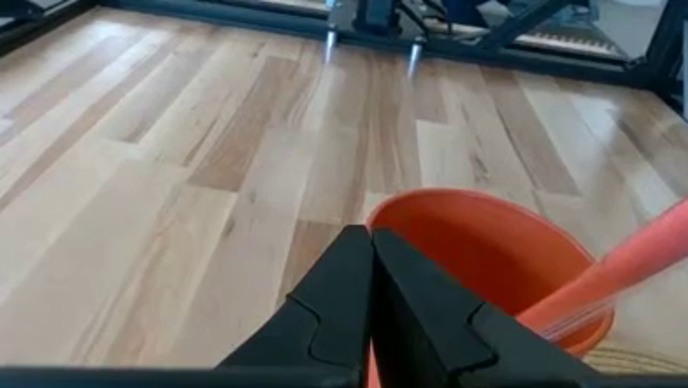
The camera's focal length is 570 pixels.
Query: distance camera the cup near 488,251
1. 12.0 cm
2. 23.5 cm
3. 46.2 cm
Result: 2
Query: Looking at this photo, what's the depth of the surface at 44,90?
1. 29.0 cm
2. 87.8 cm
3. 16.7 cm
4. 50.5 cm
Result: 4
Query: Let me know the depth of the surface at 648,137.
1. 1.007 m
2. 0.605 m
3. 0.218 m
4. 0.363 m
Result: 2
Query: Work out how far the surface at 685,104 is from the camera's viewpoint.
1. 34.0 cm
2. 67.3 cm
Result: 2
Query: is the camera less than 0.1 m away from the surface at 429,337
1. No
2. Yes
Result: 2
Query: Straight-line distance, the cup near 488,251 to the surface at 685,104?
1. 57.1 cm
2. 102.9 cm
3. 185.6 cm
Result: 1
